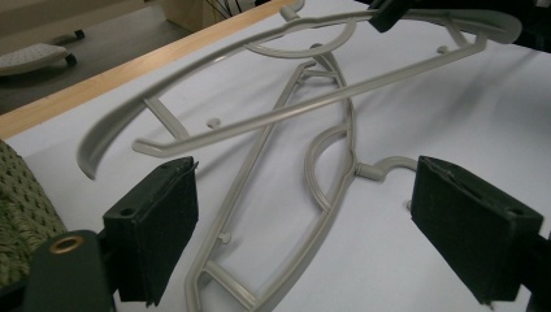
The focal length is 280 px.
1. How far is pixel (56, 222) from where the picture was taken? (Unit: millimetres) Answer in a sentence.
Along the camera's viewing axis, pixel (56, 222) is 240 mm out.
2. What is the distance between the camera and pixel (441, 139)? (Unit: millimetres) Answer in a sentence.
The distance from the camera to pixel (441, 139) is 319 mm.
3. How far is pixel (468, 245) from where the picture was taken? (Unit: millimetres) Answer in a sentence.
Relative to the camera, pixel (468, 245) sits at a depth of 73 mm.
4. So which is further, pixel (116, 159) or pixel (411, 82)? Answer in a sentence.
Measured from the camera, the farther of pixel (116, 159) and pixel (411, 82) is pixel (411, 82).
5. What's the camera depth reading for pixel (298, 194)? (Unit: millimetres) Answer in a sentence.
Pixel (298, 194) sits 274 mm from the camera.
